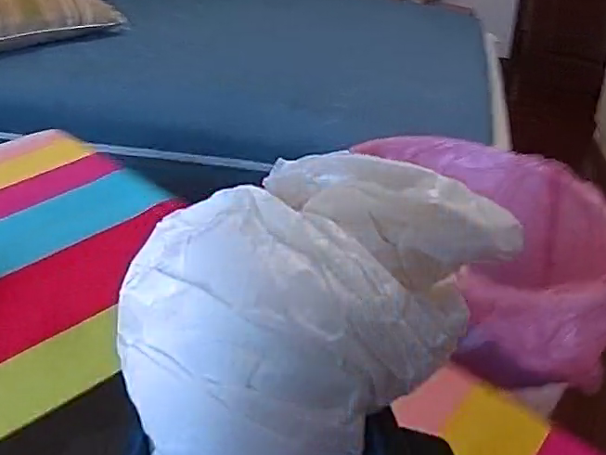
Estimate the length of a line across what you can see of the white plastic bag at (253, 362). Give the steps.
Actual span: about 5.1 cm
Edge pixels: (130, 267), (360, 444)
Span in the image = sqrt((360 - 130)^2 + (444 - 267)^2) = 290 px
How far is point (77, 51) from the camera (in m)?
1.204
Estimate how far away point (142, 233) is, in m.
0.357
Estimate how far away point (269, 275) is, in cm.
8.9
